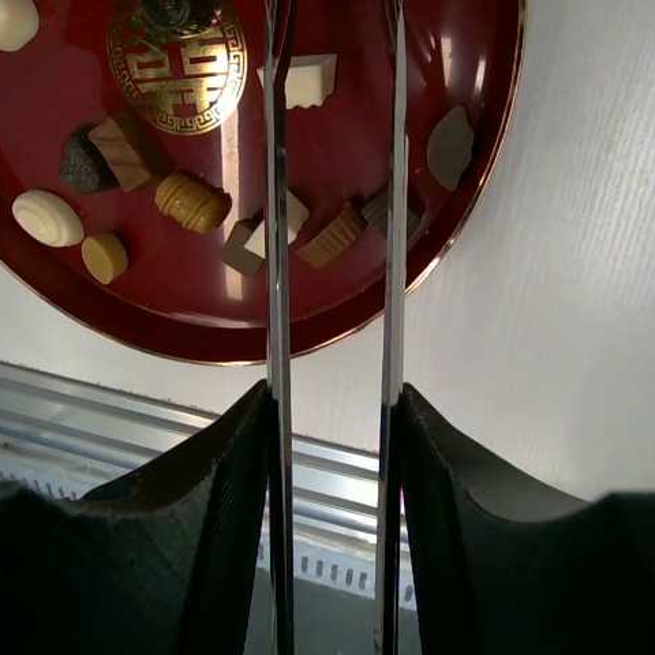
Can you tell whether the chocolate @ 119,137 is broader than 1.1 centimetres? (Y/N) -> Y.
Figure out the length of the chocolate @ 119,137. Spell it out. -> Four centimetres.
